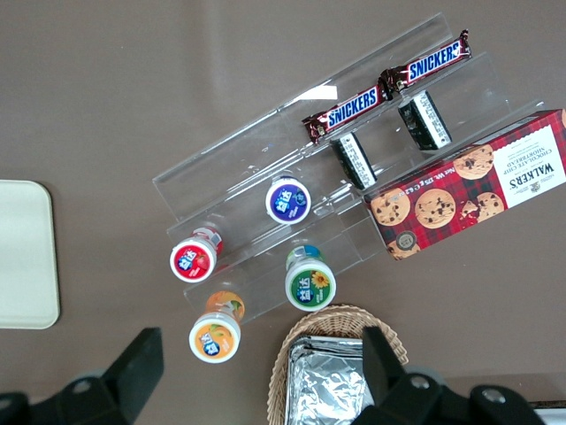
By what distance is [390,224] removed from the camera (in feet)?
1.337

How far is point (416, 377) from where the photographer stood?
0.102m

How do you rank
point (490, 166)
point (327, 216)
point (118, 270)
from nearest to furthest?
point (490, 166)
point (327, 216)
point (118, 270)

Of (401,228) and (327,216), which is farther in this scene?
(327,216)

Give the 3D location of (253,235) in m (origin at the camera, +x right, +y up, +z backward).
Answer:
(-0.059, -0.042, -0.594)

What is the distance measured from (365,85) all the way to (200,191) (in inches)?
12.36

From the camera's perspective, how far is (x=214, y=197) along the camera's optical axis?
0.577 meters

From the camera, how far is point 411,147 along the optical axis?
56.8 cm

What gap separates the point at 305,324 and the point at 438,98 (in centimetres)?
42.6

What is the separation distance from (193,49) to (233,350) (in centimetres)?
44.3

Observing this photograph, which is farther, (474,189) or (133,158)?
(133,158)

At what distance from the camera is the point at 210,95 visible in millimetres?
556

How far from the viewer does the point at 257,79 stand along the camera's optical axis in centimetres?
55.3

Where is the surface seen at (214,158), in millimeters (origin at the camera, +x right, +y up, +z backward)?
(-120, 84, -567)

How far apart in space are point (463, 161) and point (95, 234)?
0.566 meters

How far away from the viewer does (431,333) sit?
2.071 feet

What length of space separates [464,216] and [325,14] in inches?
14.34

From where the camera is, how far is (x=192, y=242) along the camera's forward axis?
0.416 m

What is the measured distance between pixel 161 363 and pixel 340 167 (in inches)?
18.74

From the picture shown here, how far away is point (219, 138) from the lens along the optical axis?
56.4 cm

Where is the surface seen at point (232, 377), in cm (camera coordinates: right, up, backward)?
(-10.2, -30.4, -63.9)

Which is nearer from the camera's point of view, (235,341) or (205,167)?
(235,341)

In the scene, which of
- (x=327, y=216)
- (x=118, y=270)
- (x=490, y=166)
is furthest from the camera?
(x=118, y=270)
